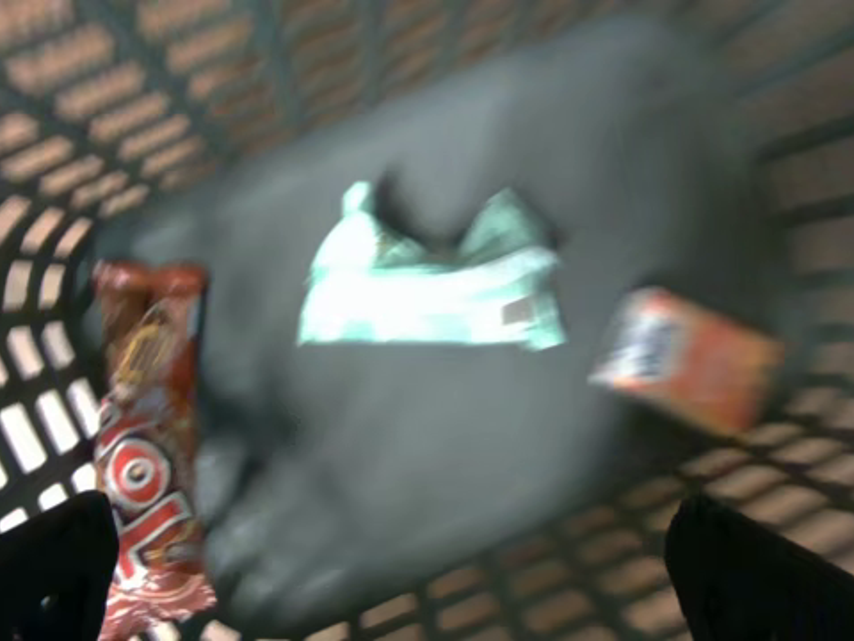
[request] If the camera wanted to lean toward the orange packet located at (689, 362), which way would it lean, right or left?
a) left b) right
[reply] b
[request] For someone facing the lens head-on, which arm, right or left, would have to reach across their body to touch the orange packet located at (689, 362)?
a) left b) right
[reply] b
[request] To drag the long red snack wrapper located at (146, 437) away from the centre of the photo, which way should it be pulled, left or right?
a) left b) right
[reply] a
[request] If the photo were flipped horizontally, which side would the long red snack wrapper be on, right or left?
a) right b) left
[reply] a
